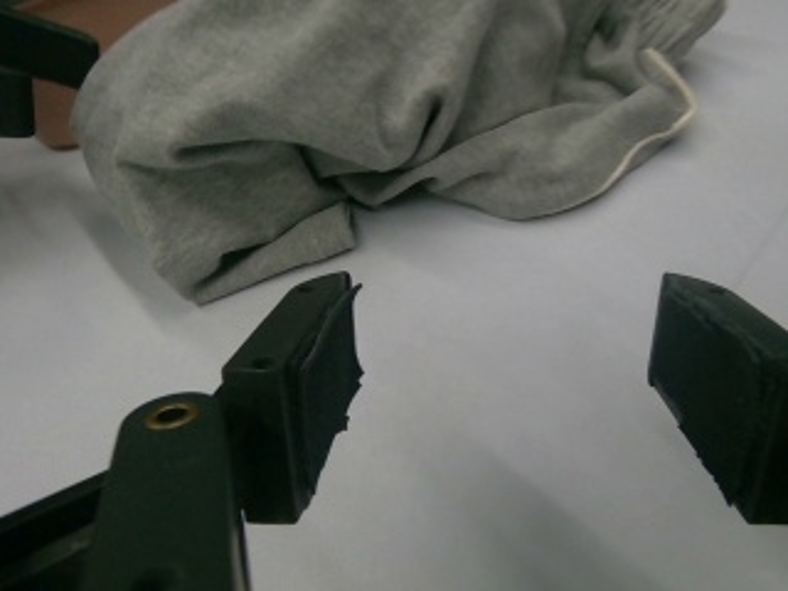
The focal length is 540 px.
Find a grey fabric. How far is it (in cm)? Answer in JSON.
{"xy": [272, 112], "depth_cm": 16.7}
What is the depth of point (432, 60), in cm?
17.7
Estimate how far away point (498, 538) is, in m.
0.127
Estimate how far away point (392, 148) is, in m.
0.189
